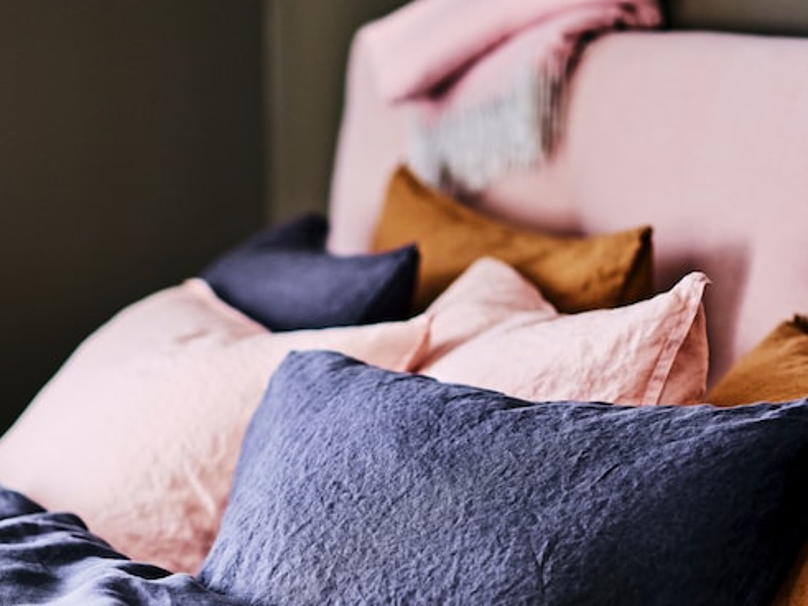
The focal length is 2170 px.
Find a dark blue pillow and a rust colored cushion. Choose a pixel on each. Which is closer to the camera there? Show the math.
Dark blue pillow: pixel (527, 575), depth ≈ 241.6 cm
Rust colored cushion: pixel (514, 246), depth ≈ 340.3 cm
Depths: 241.6 < 340.3
Closer: dark blue pillow
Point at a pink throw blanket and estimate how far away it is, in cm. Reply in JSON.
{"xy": [496, 63], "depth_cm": 364.3}
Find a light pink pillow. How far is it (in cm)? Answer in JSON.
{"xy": [165, 417], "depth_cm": 313.1}
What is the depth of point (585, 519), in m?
2.435
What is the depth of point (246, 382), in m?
3.133
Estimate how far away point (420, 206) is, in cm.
361.9
